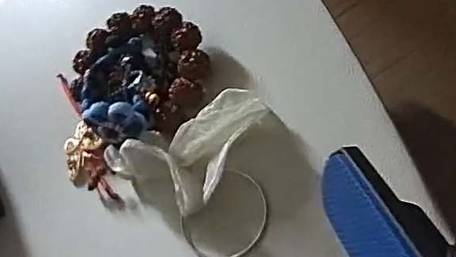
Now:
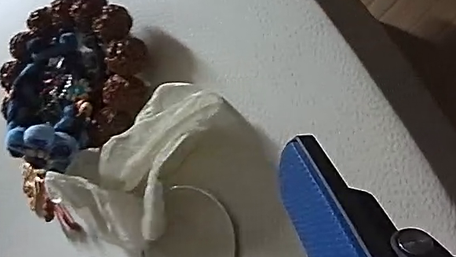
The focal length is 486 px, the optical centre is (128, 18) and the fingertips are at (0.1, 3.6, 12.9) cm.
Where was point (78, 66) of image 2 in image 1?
[145, 65]
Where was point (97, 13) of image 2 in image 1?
[177, 26]
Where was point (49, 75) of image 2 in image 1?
[115, 68]
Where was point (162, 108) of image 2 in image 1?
[225, 106]
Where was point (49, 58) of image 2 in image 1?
[121, 54]
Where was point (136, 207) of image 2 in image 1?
[191, 180]
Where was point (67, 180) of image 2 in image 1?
[144, 148]
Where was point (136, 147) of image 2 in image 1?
[202, 133]
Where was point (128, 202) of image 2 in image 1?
[184, 175]
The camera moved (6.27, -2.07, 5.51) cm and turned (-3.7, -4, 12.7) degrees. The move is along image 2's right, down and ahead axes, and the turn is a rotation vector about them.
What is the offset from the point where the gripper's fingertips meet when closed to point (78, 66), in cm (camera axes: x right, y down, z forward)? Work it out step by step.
Match in image 1: (145, 65)
Lens distortion: small
With the camera's turn undone = (145, 65) rotated by (3.7, 4, -12.7) degrees = (185, 25)
Disparity in x = 185 - 78 = 107 px
Pixels from centre = 185 - 128 = 57 px
Depth = (focal length * move right - pixels from centre * move ahead) / disparity = (486 * 6.27 - 57 * 5.51) / 107 = (3047.22 - 314.07) / 107 = 2733.15 / 107 = 25.5 cm
Right of the camera = (x - centre x) * depth / focal length = (78 - 128) * 25.5 / 486 = -2.6 cm
Down from the camera = (y - centre y) * depth / focal length = (66 - 18) * 25.5 / 486 = 2.5 cm
Offset = (right, down, depth) - fingertips = (-2.6, 2.5, 25.5) - (0.1, 3.6, 12.9) = (-2.7, -1.1, 12.6) cm
Would the fingertips close on that exact spot? no
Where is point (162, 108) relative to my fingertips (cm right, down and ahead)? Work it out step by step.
Match in image 1: (225, 106)
Lens distortion: small
With the camera's turn undone = (225, 106) rotated by (3.7, 4, -12.7) degrees = (273, 48)
Disparity in x = 273 - 162 = 111 px
Pixels from centre = 273 - 128 = 145 px
Depth = (focal length * move right - pixels from centre * move ahead) / disparity = (486 * 6.27 - 145 * 5.51) / 111 = (3047.22 - 798.95) / 111 = 2248.27 / 111 = 20.3 cm
Right of the camera = (x - centre x) * depth / focal length = (162 - 128) * 20.3 / 486 = 1.4 cm
Down from the camera = (y - centre y) * depth / focal length = (108 - 18) * 20.3 / 486 = 3.8 cm
Offset = (right, down, depth) - fingertips = (1.4, 3.8, 20.3) - (0.1, 3.6, 12.9) = (1.3, 0.2, 7.4) cm
Would the fingertips close on that exact spot? no
